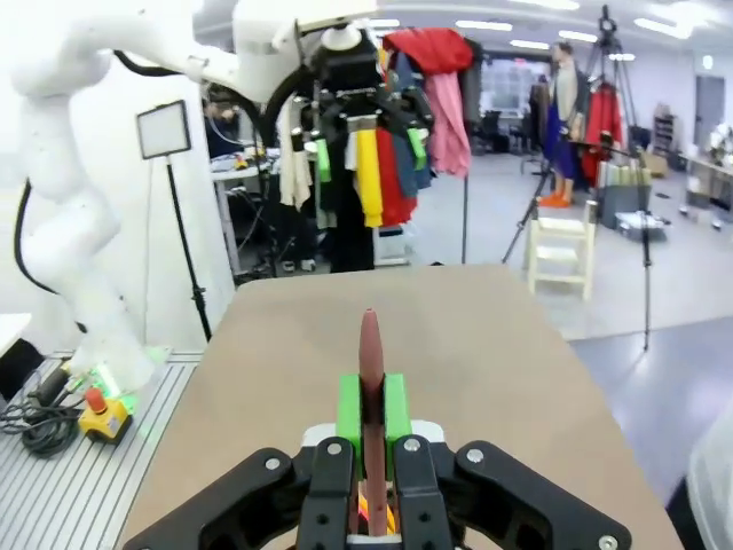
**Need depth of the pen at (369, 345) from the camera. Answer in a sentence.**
In this image, the depth of the pen at (369, 345) is roughly 14.4 centimeters.

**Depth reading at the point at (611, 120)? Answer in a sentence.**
The z-distance from the camera to the point at (611, 120) is 325.3 centimeters.

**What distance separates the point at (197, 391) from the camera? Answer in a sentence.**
The image puts the point at (197, 391) at a depth of 58.1 centimeters.

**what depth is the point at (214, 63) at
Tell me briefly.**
The depth of the point at (214, 63) is 52.3 centimeters.

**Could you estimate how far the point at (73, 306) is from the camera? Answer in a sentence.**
From the viewpoint of this photo, the point at (73, 306) is 66.1 centimeters away.

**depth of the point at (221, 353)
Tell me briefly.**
The depth at the point at (221, 353) is 66.5 centimeters.

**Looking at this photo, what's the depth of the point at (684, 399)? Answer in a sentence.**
The range from the camera to the point at (684, 399) is 158.9 centimeters.

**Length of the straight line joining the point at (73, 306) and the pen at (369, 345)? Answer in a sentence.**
Going straight from the point at (73, 306) to the pen at (369, 345) covers 76.5 centimeters.

